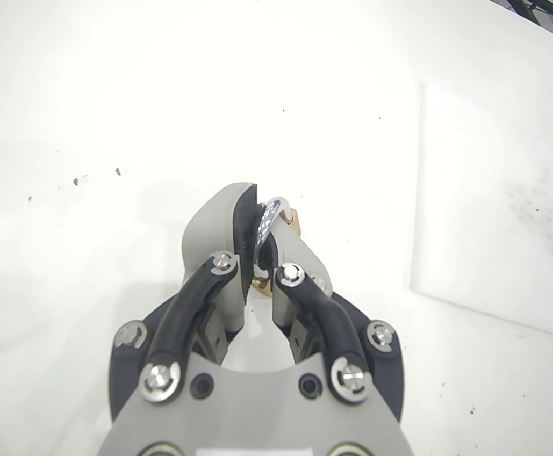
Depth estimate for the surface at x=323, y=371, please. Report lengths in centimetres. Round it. 7 centimetres
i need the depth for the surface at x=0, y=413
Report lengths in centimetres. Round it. 11 centimetres
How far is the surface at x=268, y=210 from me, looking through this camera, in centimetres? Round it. 12 centimetres
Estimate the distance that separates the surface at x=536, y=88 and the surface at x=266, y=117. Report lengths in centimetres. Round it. 36 centimetres
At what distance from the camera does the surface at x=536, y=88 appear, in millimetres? 296 millimetres
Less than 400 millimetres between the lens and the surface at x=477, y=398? yes
